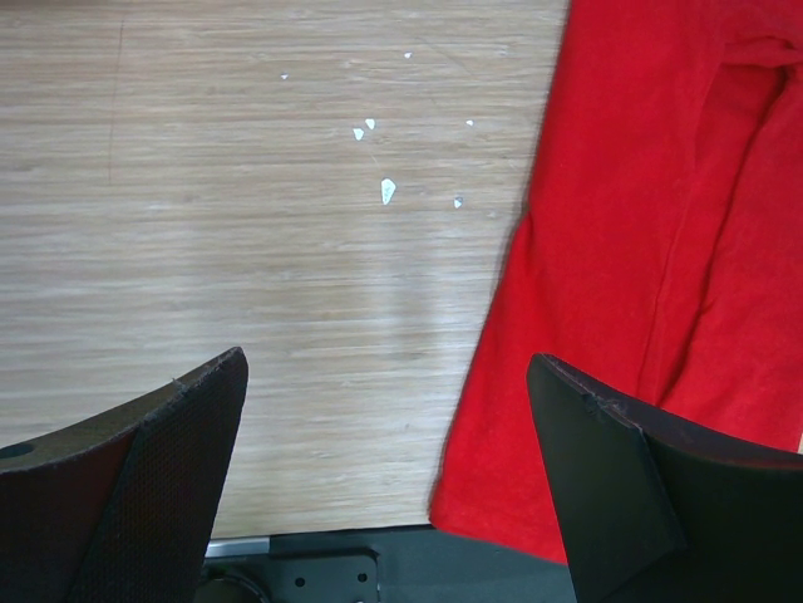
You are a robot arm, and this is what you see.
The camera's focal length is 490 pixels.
Q: How far is the red cloth at 654,273 displaced sideways from the gripper fingers?
A: right by 6.9 inches
Q: Ignoring left-right and up-down, how far ahead of the fingers along the gripper's pointing direction is the red cloth at 654,273?
A: ~5.7 inches
Q: How far must the jaws travel forward to reach the level of the small white scrap at 389,187?
A: ~7.2 inches
